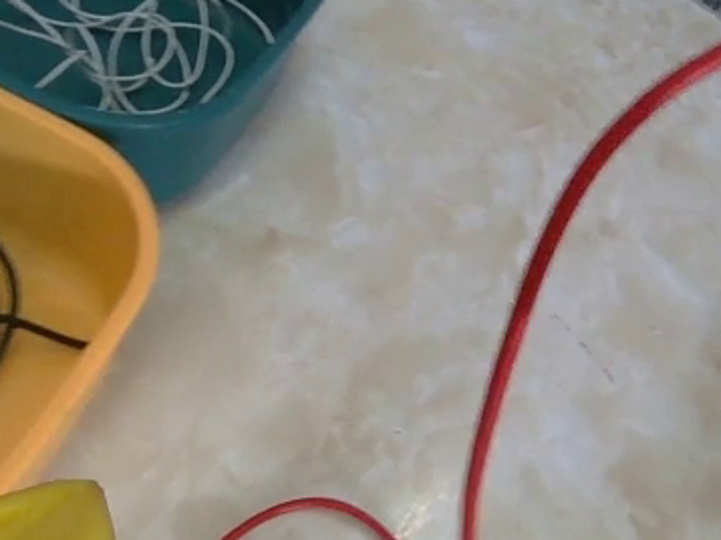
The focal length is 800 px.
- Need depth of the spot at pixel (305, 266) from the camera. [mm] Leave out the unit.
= 328
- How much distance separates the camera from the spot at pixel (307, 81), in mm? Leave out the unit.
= 390
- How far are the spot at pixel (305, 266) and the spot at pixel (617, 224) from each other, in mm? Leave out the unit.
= 164
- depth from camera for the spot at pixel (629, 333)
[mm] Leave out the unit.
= 352
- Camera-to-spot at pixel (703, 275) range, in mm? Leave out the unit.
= 385
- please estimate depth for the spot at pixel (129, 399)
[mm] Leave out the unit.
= 278
